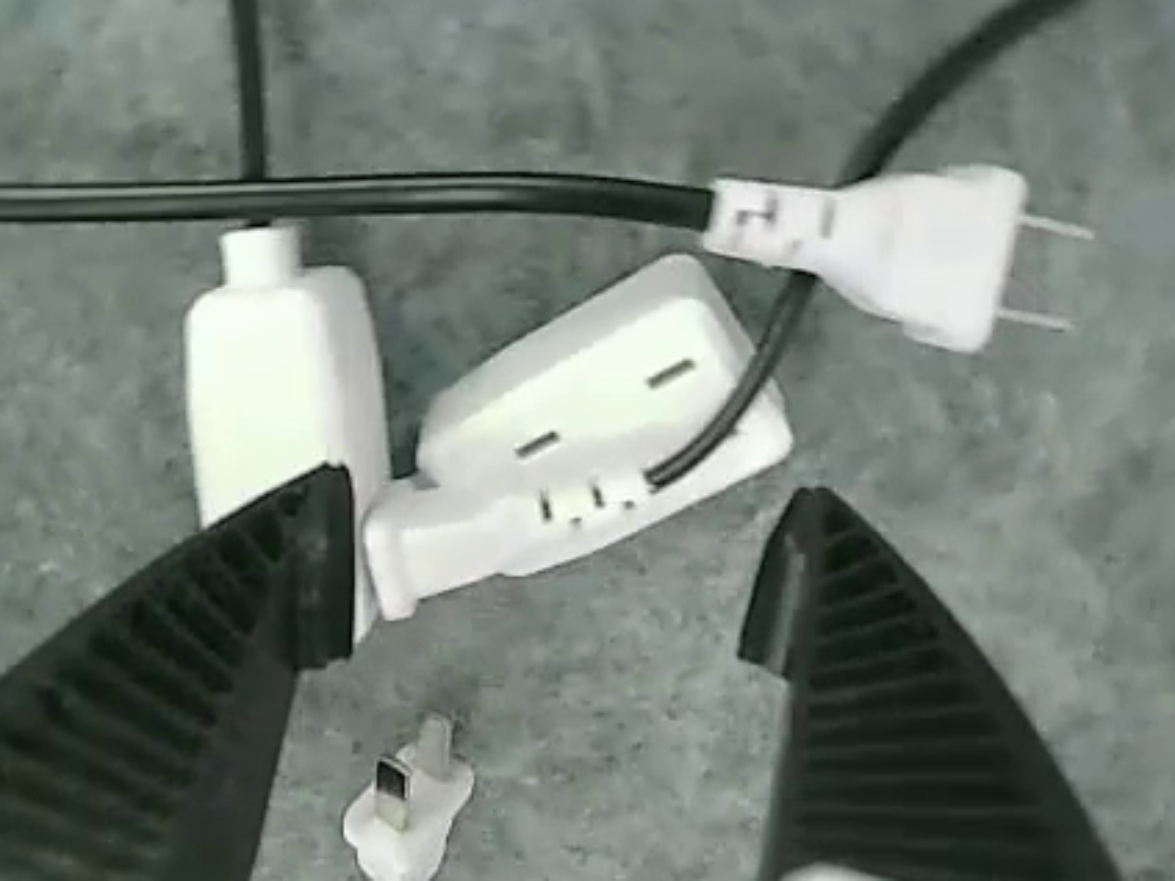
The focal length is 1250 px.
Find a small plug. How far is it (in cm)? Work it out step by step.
Location: (394, 835)
Endpoints: (352, 801), (447, 846)
Apparent size = sqrt((447 - 352)**2 + (846 - 801)**2) = 105 px
Actual size ~ 1.9 cm
Distance from the camera = focal length * actual size / apparent size = 1250 * 1.9 / 105 = 22.6 cm
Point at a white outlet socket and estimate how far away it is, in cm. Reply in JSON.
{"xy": [616, 403], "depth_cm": 17.7}
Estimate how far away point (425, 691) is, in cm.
22.2
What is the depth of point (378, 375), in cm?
18.2
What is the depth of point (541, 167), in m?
0.182
